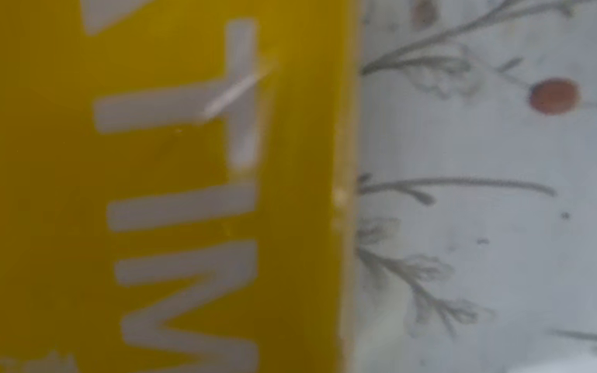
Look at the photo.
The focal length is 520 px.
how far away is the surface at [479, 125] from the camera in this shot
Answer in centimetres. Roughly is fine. 10 cm.
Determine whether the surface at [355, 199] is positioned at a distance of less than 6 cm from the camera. Nope.
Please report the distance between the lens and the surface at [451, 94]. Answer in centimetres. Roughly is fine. 10 cm.
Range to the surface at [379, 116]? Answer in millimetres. 94 mm.
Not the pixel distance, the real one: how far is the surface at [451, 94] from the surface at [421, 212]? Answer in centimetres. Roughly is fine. 2 cm.
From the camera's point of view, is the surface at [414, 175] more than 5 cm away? Yep.
